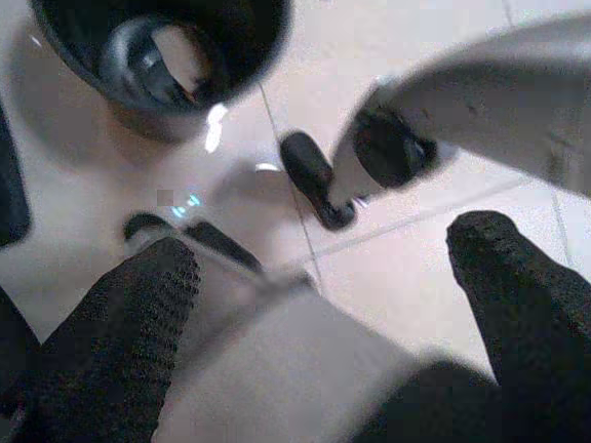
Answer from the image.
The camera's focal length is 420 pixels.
- the surface at (88, 231) distance to camera: 0.578 m
- the surface at (1, 132) distance to camera: 0.522 m
- the surface at (18, 121) distance to camera: 0.549 m
- the surface at (411, 315) distance to camera: 0.725 m
- the surface at (79, 259) distance to camera: 0.576 m
